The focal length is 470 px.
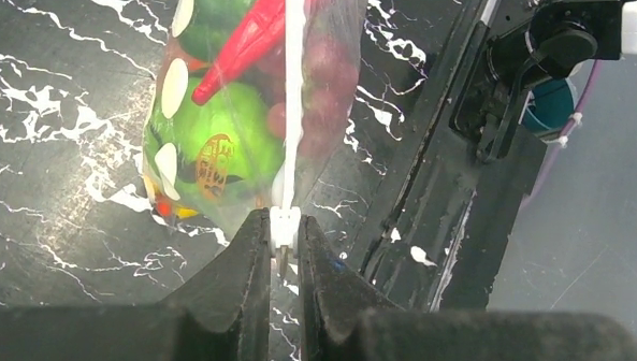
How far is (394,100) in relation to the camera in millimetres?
450

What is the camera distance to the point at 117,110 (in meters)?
0.35

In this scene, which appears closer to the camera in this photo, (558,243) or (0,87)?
(0,87)

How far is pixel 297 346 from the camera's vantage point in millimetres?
381

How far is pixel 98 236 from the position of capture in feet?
1.10

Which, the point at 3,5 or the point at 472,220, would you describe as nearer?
the point at 3,5

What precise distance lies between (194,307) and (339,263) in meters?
0.04

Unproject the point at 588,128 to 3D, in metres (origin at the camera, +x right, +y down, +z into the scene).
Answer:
(0.307, -0.060, 0.542)

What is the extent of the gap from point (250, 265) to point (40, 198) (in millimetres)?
294

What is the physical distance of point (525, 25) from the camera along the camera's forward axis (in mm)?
437

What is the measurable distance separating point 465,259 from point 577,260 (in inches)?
5.69

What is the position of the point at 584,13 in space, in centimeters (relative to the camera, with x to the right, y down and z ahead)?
(20.8, -13.1, 36.8)

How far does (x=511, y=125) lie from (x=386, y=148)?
0.14m

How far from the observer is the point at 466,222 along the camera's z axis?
0.46m

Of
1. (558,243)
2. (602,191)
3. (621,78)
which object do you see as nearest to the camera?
(558,243)

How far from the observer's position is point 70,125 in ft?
1.11

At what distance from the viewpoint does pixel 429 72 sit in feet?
1.54
